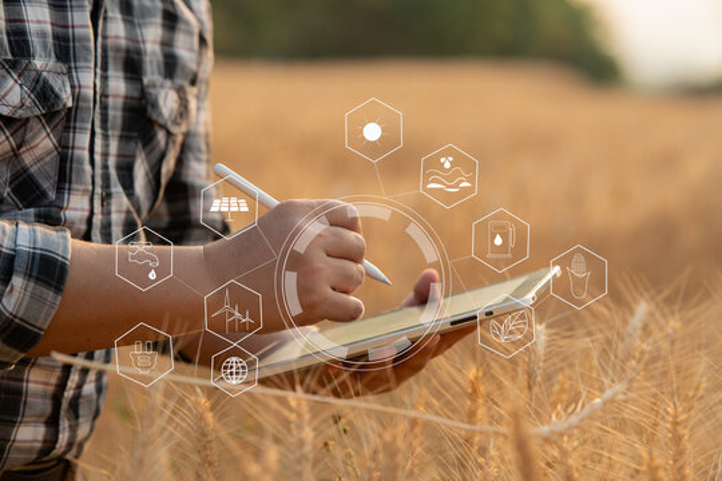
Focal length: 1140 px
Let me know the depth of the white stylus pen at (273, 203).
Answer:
The camera sees the white stylus pen at (273, 203) at a depth of 0.828 m.
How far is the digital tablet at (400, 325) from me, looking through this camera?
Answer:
Looking through the camera, the digital tablet at (400, 325) is about 0.890 m away.
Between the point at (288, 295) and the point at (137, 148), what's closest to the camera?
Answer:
In the depth comparison of the point at (288, 295) and the point at (137, 148), the closer one is the point at (288, 295).
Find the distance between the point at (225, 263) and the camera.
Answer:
The camera is separated from the point at (225, 263) by 0.805 m.
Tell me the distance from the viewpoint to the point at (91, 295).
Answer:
The distance from the camera to the point at (91, 295) is 0.811 m.
